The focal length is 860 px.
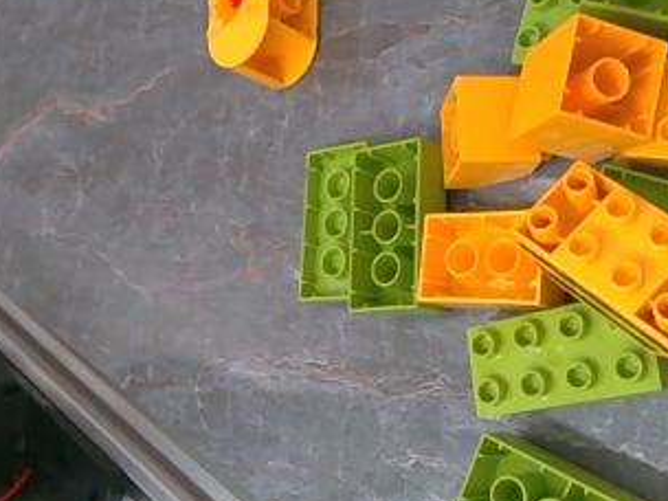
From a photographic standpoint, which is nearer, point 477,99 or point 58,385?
point 477,99

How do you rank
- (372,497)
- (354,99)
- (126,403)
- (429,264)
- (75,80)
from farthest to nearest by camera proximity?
(75,80) → (126,403) → (354,99) → (372,497) → (429,264)

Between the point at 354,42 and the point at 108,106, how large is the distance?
175mm

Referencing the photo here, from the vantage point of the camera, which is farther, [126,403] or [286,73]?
[126,403]

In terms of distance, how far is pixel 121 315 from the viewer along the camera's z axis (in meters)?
0.451

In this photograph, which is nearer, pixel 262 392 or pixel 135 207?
pixel 262 392

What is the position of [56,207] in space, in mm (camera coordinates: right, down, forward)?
(-163, -24, 508)

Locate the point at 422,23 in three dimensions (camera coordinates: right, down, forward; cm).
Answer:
(3.6, -9.2, 35.8)

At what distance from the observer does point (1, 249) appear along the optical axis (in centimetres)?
54.1

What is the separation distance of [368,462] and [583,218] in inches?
5.24

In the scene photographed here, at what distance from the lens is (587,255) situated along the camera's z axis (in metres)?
0.248

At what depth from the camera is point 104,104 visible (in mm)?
493

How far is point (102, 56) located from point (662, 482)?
1.257 feet

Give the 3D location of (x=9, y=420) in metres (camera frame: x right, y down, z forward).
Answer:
(-0.173, 0.091, 0.454)

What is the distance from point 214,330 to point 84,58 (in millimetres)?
207

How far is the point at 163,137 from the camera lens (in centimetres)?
45.4

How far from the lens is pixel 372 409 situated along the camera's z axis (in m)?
0.339

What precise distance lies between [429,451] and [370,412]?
0.104 ft

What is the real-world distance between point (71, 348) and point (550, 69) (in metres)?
0.316

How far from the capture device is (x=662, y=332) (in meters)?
0.235

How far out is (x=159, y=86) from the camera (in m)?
0.464

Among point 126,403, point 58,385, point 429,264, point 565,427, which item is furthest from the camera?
point 58,385

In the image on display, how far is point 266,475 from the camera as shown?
36.9 centimetres
